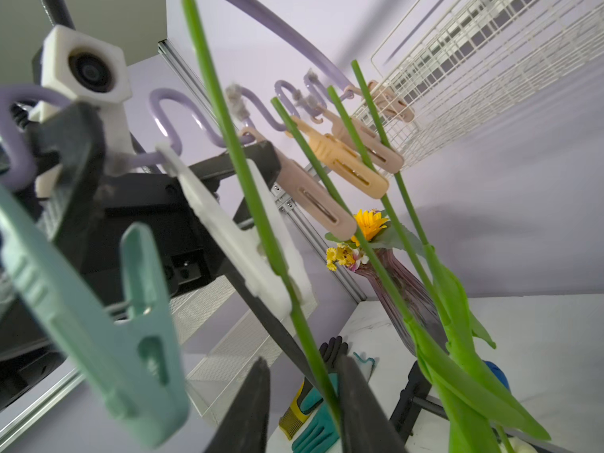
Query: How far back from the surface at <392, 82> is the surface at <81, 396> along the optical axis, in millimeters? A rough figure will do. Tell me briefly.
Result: Roughly 162 mm.
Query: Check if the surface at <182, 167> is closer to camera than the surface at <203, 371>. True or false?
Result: true
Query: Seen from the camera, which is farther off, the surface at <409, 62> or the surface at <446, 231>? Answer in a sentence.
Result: The surface at <446, 231> is the farther one.
